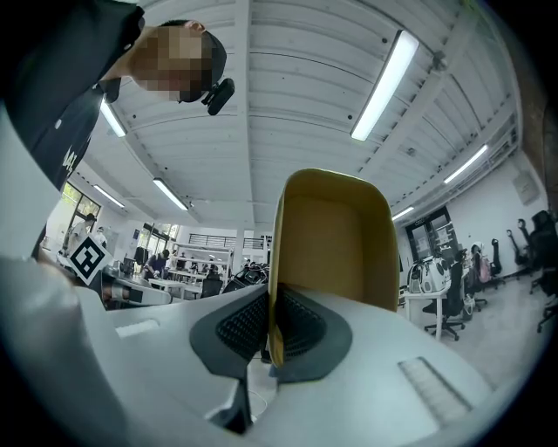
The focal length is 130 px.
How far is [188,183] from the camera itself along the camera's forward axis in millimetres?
2511

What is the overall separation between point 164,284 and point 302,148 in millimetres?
3817

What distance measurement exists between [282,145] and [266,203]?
1.486m

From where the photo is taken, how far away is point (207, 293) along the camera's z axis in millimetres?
2733

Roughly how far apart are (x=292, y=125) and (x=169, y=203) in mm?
3887

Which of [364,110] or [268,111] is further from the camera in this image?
[268,111]

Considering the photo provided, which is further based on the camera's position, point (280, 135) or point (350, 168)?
point (350, 168)

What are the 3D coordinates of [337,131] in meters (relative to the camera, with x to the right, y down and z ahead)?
(0.809, -1.191, 1.470)

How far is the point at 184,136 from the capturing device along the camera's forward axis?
4.914 feet

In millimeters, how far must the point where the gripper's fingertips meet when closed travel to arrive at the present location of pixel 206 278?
3688

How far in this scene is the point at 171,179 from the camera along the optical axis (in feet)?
7.612

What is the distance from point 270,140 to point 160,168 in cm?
220.6

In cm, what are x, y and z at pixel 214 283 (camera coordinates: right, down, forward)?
(-153.7, 154.6, 291.8)

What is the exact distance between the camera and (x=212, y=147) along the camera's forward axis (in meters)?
1.739

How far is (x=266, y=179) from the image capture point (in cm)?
244.1

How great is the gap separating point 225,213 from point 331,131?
11.168 ft

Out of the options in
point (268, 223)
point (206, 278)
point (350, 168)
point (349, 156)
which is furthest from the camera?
point (268, 223)

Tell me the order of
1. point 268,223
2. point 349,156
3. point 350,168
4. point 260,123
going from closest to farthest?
point 260,123
point 349,156
point 350,168
point 268,223

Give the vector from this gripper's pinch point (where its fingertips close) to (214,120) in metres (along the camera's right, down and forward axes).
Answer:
(-0.792, -1.334, 1.236)

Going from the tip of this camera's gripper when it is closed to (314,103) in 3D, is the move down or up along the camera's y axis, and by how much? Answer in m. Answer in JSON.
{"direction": "up", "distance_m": 1.383}

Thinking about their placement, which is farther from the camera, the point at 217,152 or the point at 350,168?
the point at 350,168

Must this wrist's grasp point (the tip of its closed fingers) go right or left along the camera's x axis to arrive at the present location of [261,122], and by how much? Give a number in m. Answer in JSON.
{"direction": "left", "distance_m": 0.181}

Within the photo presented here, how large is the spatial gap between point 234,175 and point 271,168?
745 millimetres

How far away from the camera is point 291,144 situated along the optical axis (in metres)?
1.726

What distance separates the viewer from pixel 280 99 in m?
1.154

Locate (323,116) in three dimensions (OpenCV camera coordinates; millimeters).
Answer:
(558, -1267, 1310)

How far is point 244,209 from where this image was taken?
11.595 feet
